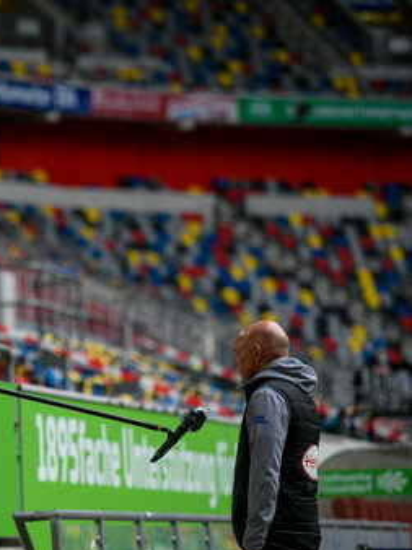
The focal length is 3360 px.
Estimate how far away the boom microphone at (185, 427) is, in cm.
1274.2
